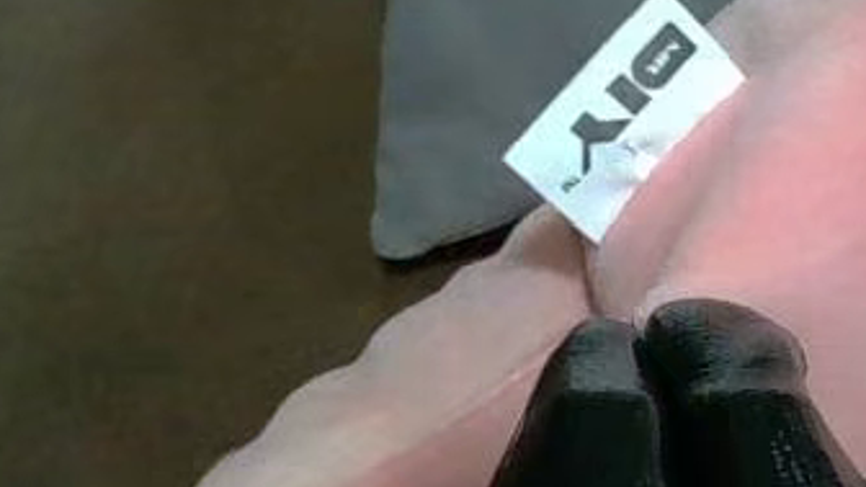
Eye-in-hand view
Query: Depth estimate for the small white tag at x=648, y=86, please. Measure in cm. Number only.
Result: 15.2
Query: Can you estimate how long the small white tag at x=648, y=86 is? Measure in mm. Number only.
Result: 33
